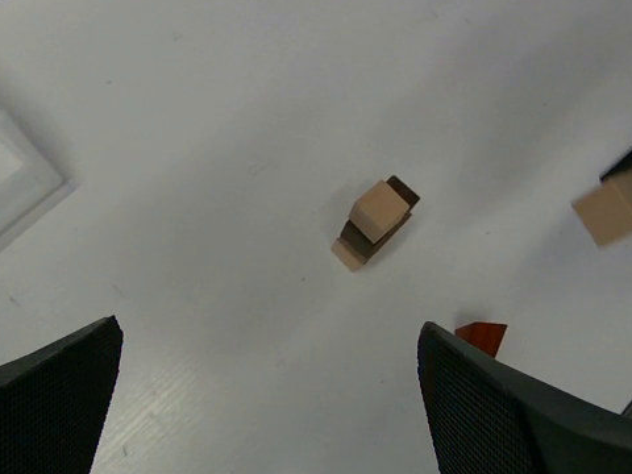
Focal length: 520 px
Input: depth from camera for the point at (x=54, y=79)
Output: 492 mm
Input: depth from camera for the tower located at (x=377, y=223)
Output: 377 mm
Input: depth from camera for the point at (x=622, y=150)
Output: 554 mm
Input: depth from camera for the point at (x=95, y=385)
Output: 127 mm
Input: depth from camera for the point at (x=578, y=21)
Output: 601 mm
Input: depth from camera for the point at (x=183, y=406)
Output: 413 mm
